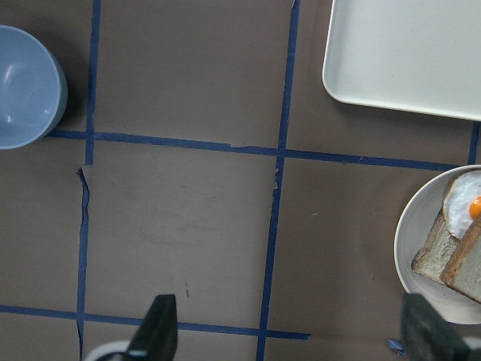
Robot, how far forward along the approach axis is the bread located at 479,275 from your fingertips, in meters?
0.275 meters.
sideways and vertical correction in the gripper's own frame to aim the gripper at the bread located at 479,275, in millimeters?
Right 252 millimeters / down 99 millimeters.
